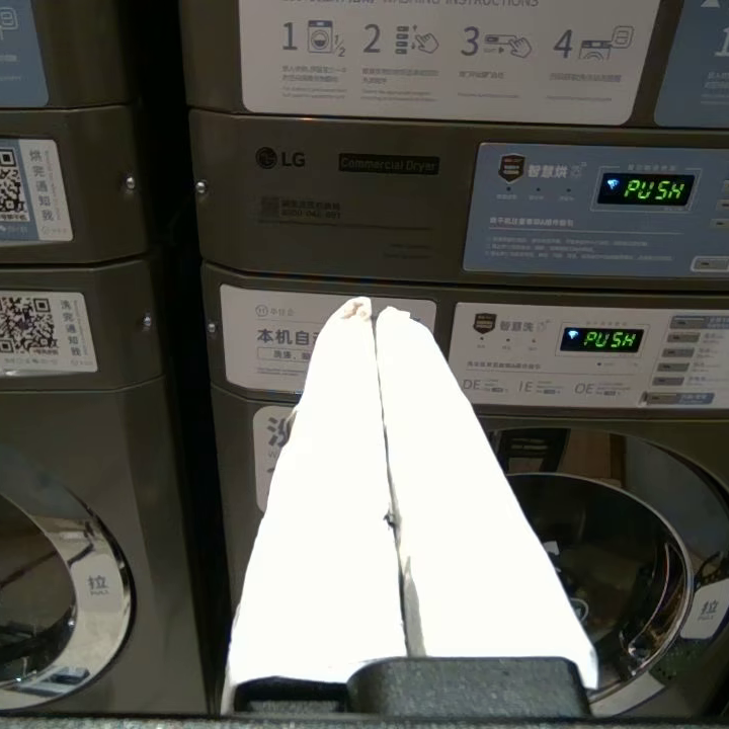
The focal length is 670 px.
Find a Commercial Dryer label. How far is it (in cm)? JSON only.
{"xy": [388, 164], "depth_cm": 51.4}
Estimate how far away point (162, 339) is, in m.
0.667
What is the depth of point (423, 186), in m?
0.521
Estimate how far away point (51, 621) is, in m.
0.871
